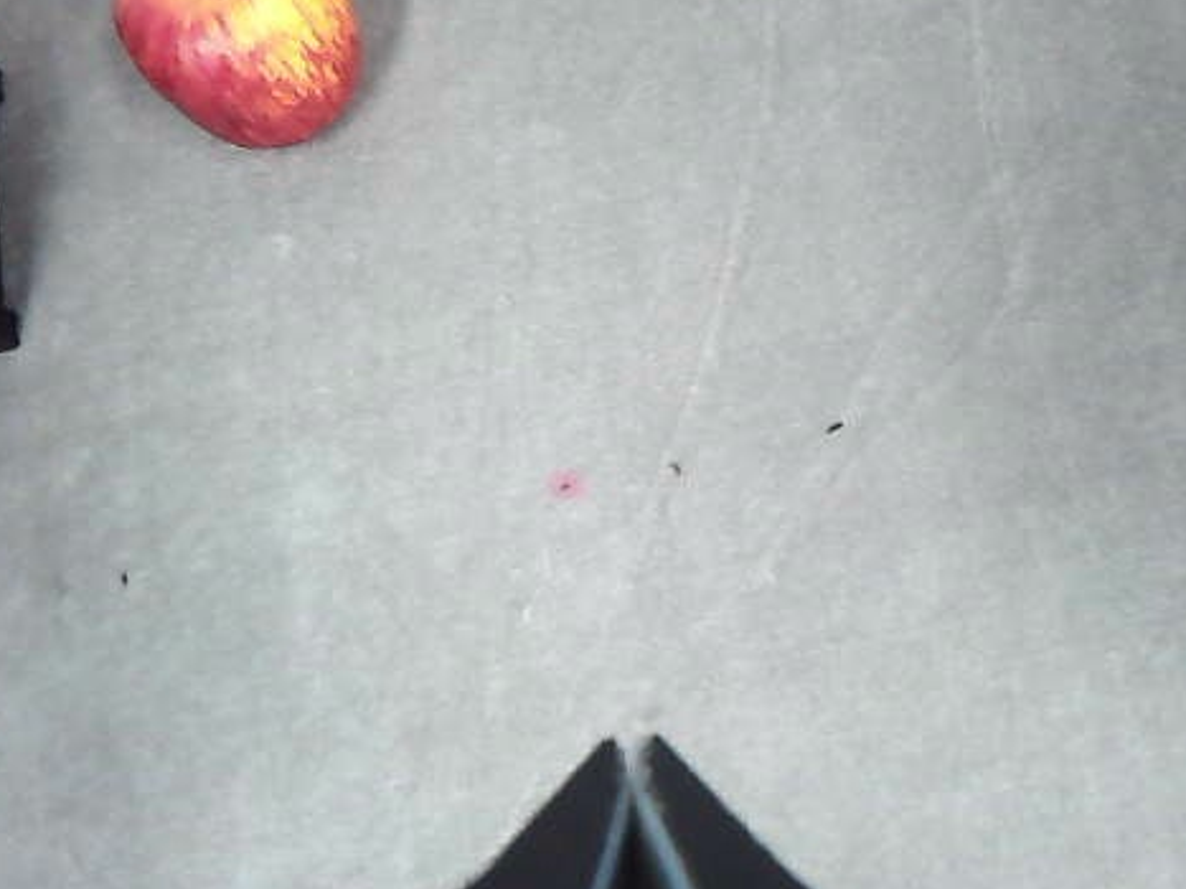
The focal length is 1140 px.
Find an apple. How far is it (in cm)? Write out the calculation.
Pixel: (242, 34)
Opposite edges: (123, 43), (359, 43)
Apparent span = 359 - 123 = 236 px
Real span ≈ 7.4 cm
Depth = focal length * real span / apparent span = 1140 * 7.4 / 236 = 35.7 cm
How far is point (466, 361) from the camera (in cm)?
39.0
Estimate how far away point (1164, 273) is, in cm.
35.4
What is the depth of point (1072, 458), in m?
0.349
